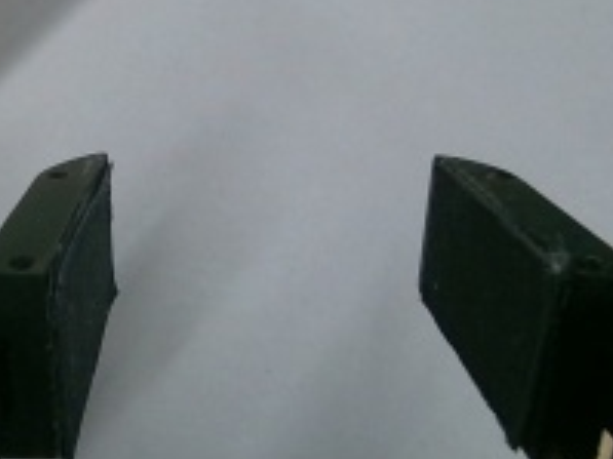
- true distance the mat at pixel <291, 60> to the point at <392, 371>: 80 mm
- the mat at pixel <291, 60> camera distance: 170 mm
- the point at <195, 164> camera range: 151 mm
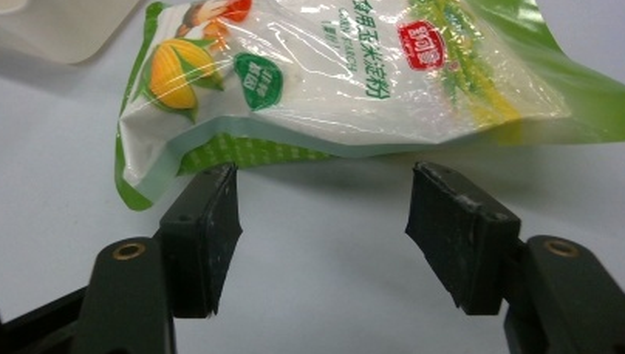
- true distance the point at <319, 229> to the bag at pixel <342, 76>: 70 mm
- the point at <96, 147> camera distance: 196 mm
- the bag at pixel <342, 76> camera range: 151 mm
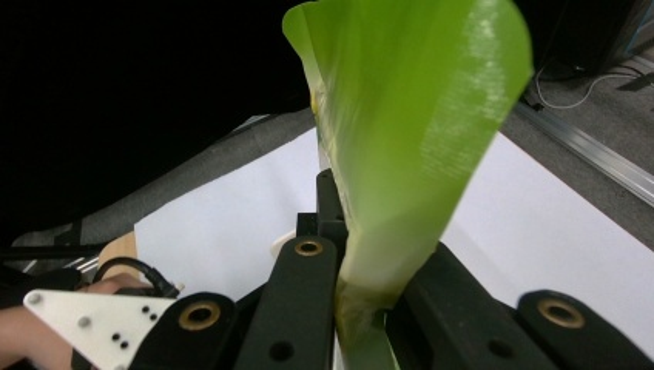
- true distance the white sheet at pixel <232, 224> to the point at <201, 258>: 57 mm
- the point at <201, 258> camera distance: 428 mm
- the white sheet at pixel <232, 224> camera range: 447 mm
